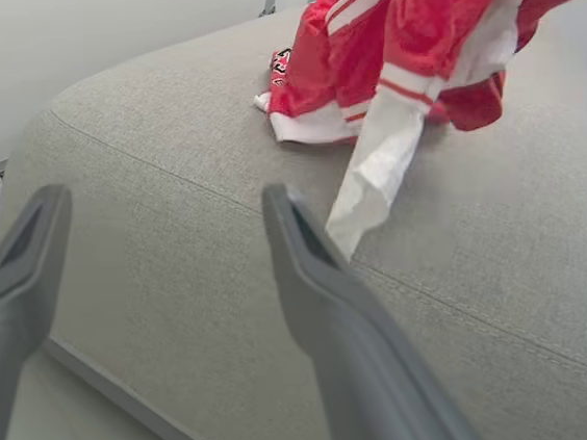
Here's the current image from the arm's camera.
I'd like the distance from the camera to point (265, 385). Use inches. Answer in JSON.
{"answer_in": 15.3}
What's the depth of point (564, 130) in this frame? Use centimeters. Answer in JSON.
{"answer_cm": 56.3}
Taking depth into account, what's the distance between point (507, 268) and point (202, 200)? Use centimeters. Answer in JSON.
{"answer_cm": 20.5}
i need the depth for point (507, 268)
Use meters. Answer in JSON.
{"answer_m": 0.362}
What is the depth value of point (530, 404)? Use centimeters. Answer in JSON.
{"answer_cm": 33.3}
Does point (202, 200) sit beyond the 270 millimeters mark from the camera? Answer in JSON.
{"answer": true}
